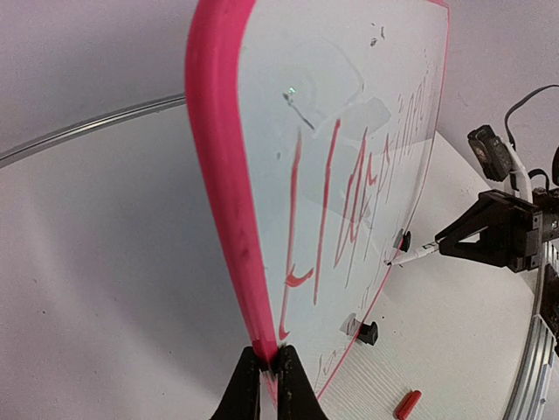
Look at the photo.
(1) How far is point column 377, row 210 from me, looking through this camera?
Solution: About 147mm.
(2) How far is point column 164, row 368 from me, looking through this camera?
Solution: About 229mm.
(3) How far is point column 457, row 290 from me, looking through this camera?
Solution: About 389mm.
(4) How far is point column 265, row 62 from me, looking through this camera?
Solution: About 43mm.
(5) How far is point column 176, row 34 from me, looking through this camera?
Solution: About 387mm.
